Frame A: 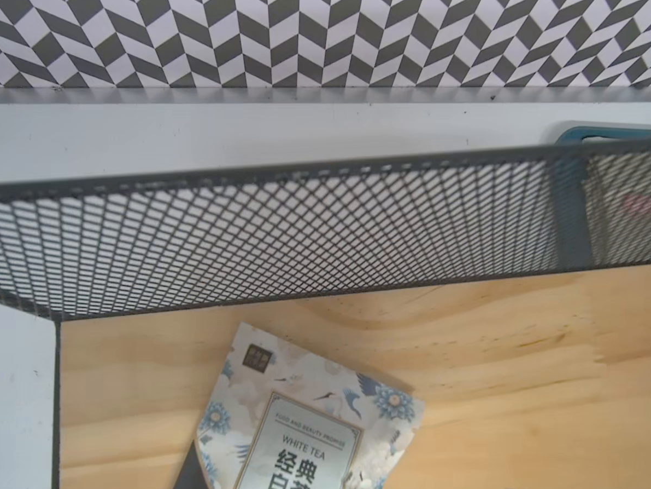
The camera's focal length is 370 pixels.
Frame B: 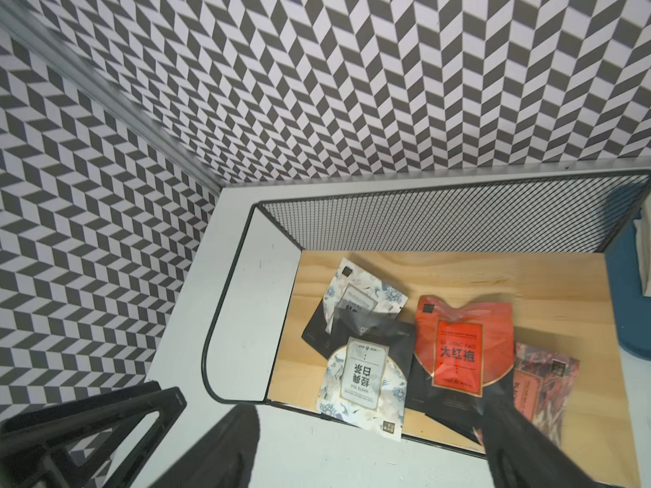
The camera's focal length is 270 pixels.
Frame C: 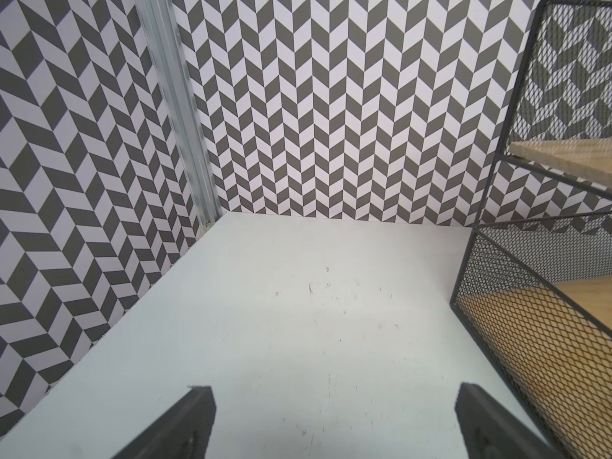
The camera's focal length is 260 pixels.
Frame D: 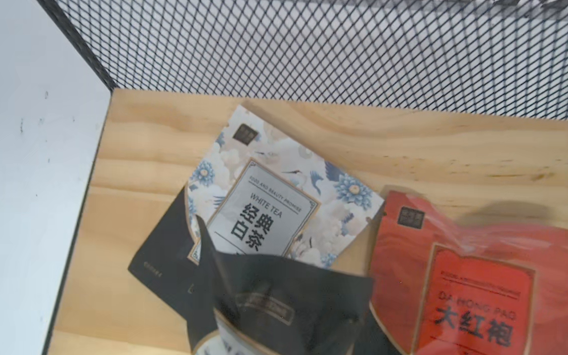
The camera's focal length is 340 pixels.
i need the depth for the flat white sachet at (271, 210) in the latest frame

14.6cm

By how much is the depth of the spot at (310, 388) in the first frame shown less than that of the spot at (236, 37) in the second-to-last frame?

25.7cm

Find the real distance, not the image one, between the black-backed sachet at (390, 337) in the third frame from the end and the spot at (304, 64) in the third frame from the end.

36.2cm

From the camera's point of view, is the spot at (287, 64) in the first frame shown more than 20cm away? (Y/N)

Y

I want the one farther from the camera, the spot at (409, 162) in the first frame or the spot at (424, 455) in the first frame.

the spot at (424, 455) in the first frame

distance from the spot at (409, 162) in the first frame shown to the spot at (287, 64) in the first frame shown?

31.6cm

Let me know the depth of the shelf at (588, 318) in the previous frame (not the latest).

15.2cm

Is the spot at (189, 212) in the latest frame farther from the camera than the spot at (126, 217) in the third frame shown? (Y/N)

N

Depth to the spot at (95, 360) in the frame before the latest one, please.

24.1cm

